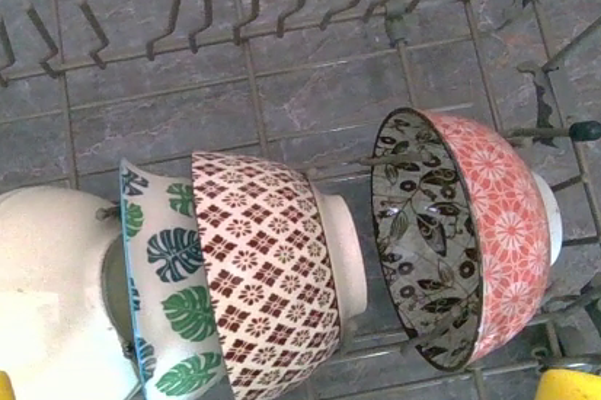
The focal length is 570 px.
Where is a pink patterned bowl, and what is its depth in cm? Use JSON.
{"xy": [453, 262], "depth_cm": 29.9}
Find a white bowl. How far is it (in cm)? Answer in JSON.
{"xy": [24, 298], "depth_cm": 21.6}
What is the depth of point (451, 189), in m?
0.299
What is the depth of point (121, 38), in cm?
37.3
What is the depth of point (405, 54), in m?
0.327
